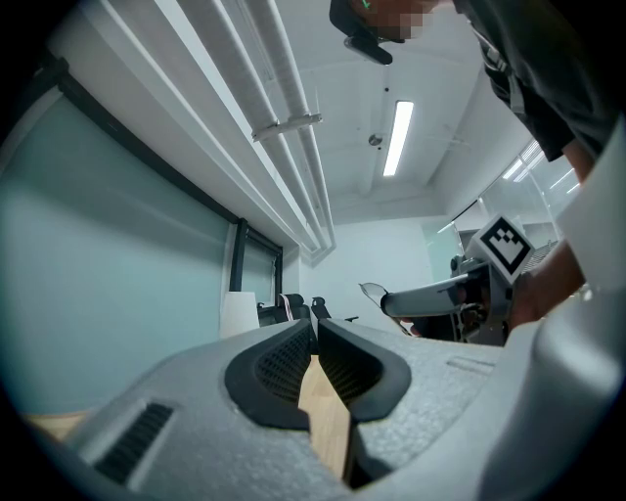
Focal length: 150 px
Q: So how far is the surface at x=341, y=140 from the surface at x=297, y=291, in metres?
A: 2.43 m
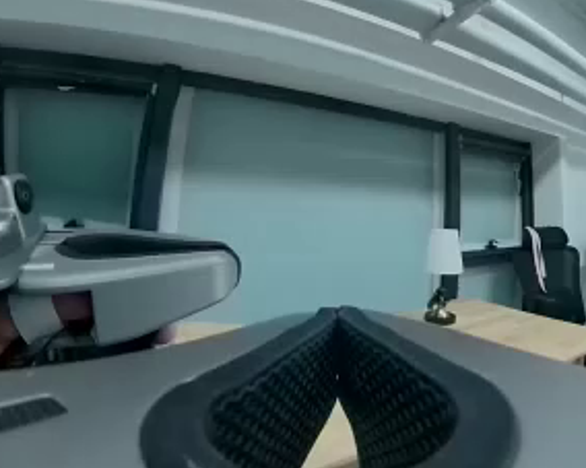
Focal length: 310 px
Q: So how far is the surface at x=409, y=1 from the surface at x=170, y=60, in metres?
A: 1.07 m
